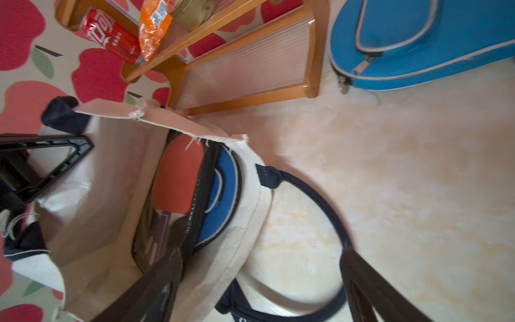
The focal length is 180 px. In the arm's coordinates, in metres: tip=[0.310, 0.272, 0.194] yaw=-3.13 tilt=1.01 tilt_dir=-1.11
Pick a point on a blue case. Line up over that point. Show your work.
Blue case: at (222, 194)
Spot straight below the gripper: (338, 247)
Gap right in the image ≈ -0.178 m
Gap up in the image ≈ 0.076 m
Image right, in the arm's axes = (cos(yaw), sin(yaw)) = (cos(-3.13), sin(-3.13)) = (-1.000, -0.012)
Image up, in the arm's axes = (-sin(yaw), cos(yaw)) = (0.012, -1.000)
Move = gap right * image right + gap up * image up = -0.178 * (-1.000, -0.012) + 0.076 * (0.012, -1.000) = (0.179, -0.074) m
Target = tip + move = (0.310, 0.272) + (0.179, -0.074) = (0.489, 0.198) m
Length of the move = sqrt(0.179^2 + (-0.074)^2) = 0.194 m
Already lined up (within 0.02 m)? 0.194 >= 0.02, so no
